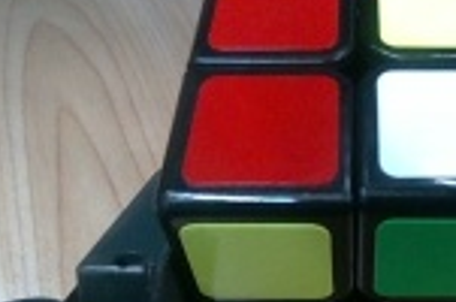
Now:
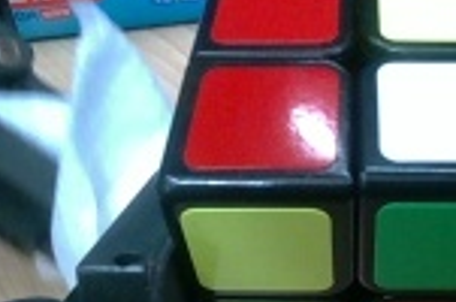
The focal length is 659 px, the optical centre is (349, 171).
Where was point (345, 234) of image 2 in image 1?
on the gripper
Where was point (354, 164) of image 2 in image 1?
moved
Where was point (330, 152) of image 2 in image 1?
moved
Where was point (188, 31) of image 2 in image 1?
out of view
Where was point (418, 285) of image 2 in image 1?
on the gripper
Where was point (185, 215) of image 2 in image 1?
on the gripper
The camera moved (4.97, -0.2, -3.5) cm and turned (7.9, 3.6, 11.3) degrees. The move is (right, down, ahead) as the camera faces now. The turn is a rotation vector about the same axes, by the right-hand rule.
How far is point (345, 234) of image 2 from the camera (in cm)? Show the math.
Same point in image 1: it moves with the camera, so can't triangulate
Depth by eye ≈ 6.0 cm
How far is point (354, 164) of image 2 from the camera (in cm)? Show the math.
Same point in image 1: it moved, so can't triangulate
Depth by eye ≈ 5.6 cm
